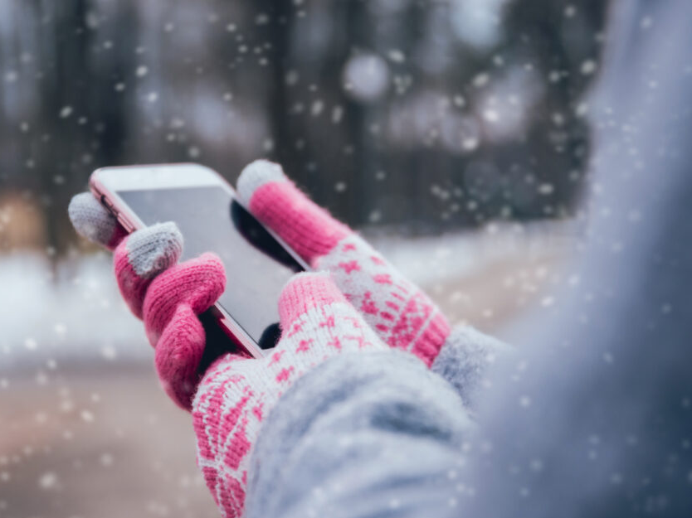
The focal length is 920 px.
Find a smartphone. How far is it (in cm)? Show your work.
Position in the image: (210, 234)
Endpoints: (138, 167), (278, 338)
Span in the image = √((278 − 138)² + (338 − 167)²) = 221 px
Physical span ≈ 12.7 cm
Depth = focal length × physical span / span in the image = 920 × 12.7 / 221 = 52.9 cm
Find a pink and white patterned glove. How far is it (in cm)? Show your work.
Position in the image: (269, 380)
Endpoints: (202, 476), (338, 290)
Span in the image = √((338 − 202)² + (476 − 290)²) = 230 px
Physical span ≈ 9.7 cm
Depth = focal length × physical span / span in the image = 920 × 9.7 / 230 = 38.8 cm
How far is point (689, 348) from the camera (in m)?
0.25
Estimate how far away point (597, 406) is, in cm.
25.8
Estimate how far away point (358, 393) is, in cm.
30.7
